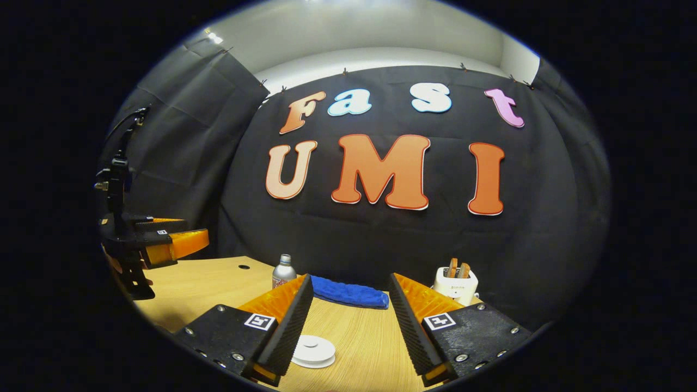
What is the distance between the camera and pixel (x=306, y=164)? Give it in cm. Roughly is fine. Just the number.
78
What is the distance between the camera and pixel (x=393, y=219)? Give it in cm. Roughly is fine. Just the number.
61
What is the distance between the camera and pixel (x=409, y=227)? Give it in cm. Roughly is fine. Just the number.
59
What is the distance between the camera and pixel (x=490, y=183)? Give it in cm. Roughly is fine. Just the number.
47
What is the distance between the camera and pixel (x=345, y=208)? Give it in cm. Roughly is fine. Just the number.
68
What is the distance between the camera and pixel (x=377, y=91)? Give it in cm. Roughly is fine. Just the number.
73
